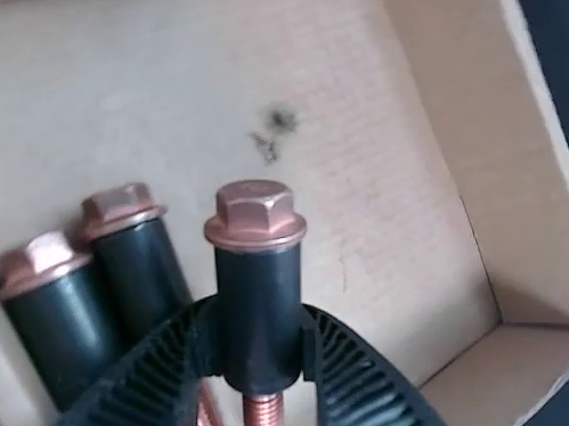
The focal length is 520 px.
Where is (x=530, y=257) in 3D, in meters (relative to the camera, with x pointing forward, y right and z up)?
(0.191, 0.089, -0.016)

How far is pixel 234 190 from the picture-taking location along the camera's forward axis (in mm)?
107

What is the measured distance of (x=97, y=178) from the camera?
138 mm

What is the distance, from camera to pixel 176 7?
0.503 feet

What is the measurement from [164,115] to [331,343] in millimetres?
82

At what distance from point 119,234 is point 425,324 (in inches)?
4.65

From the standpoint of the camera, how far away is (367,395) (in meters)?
0.092

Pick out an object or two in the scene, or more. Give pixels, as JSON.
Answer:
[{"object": "cardboard box", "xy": [368, 162]}]

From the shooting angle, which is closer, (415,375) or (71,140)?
(71,140)

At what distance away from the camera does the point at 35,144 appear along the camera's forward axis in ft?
0.434

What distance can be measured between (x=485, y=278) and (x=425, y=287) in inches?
1.24

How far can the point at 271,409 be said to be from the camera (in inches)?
4.73

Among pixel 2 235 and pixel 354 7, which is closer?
pixel 2 235

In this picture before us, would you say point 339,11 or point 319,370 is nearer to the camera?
point 319,370

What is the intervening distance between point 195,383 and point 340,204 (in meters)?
0.089

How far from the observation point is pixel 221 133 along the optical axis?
0.157 metres

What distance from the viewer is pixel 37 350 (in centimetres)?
11.1

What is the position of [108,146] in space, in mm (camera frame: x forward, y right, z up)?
(141, -48, 18)
